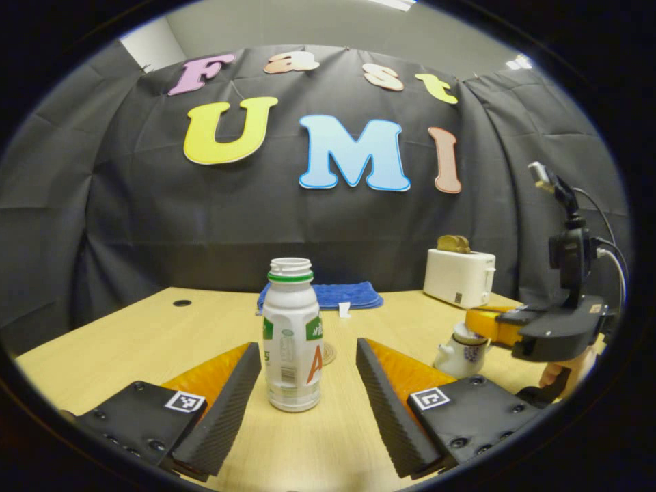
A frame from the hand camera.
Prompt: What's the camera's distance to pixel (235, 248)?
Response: 63.9 cm

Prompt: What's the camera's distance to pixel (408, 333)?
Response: 40.5 cm

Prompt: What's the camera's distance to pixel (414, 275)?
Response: 72.8 cm

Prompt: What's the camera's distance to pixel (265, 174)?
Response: 65.0 cm

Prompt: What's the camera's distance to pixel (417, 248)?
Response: 72.3 cm

